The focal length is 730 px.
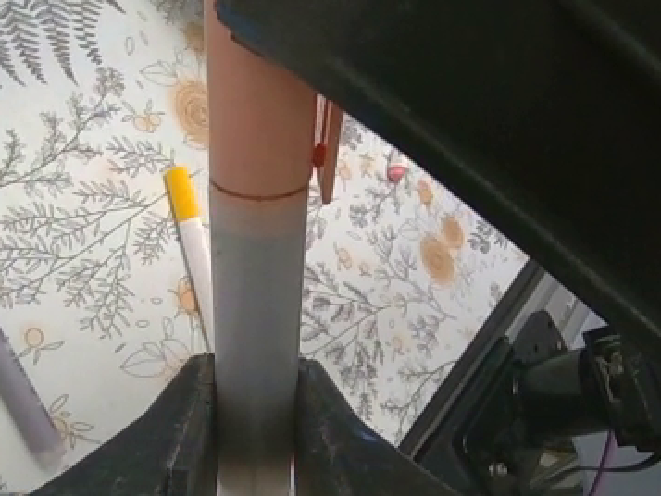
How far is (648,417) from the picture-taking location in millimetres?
469

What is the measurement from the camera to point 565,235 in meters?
0.09

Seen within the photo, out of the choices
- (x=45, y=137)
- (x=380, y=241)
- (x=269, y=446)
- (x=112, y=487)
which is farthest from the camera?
(x=380, y=241)

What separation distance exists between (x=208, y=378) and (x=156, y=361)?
0.23 m

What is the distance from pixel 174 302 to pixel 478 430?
255 mm

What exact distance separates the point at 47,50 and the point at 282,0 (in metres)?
0.33

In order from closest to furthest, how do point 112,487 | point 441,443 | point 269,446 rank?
point 112,487
point 269,446
point 441,443

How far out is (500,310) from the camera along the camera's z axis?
0.60 m

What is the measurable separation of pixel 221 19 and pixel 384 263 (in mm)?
432

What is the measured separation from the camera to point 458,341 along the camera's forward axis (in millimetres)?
541

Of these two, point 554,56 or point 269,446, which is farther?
point 269,446

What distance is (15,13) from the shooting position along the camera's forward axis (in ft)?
1.17

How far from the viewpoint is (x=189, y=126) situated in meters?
0.42

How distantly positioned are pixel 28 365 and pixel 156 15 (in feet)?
0.76

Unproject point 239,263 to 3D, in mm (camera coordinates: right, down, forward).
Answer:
(-13, 2, 105)

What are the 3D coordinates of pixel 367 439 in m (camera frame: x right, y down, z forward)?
(0.005, 0.026, 0.098)

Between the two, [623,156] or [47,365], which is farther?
[47,365]

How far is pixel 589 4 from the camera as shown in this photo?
0.08 metres

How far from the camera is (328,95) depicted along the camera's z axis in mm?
84

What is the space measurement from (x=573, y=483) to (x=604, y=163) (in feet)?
1.83

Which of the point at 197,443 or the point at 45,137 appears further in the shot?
the point at 45,137

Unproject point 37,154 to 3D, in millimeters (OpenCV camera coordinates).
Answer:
(-140, -45, 337)

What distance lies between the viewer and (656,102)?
0.08m
